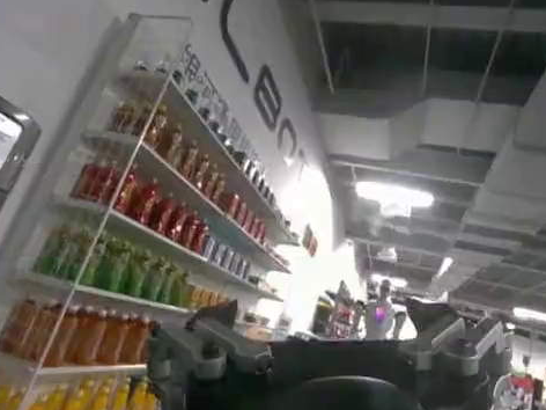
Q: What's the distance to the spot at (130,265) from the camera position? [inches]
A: 63.1 in
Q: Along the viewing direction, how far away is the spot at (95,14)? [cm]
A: 154.6 cm
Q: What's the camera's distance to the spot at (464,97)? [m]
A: 3.071 m
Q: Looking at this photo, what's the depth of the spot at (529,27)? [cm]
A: 238.6 cm
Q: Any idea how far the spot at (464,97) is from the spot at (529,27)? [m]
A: 0.747 m
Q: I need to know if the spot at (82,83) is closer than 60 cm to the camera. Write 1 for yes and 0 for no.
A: 0
